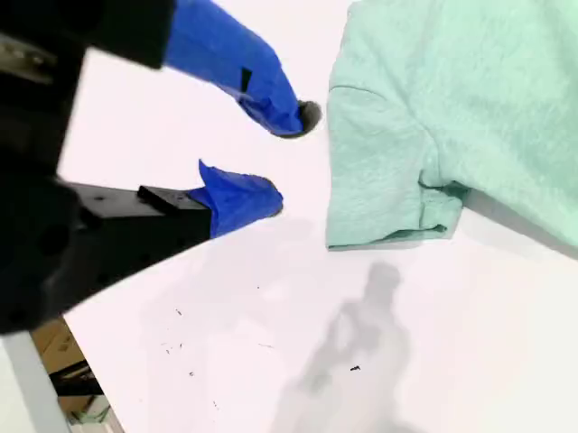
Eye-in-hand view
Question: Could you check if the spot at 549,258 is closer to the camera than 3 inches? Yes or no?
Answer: No

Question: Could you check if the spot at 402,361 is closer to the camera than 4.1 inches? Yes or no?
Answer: No

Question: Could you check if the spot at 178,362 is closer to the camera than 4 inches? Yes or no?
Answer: No

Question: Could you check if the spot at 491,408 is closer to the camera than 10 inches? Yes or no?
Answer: Yes

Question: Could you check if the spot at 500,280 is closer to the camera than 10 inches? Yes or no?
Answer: Yes

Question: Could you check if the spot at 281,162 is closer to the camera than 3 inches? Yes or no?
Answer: No

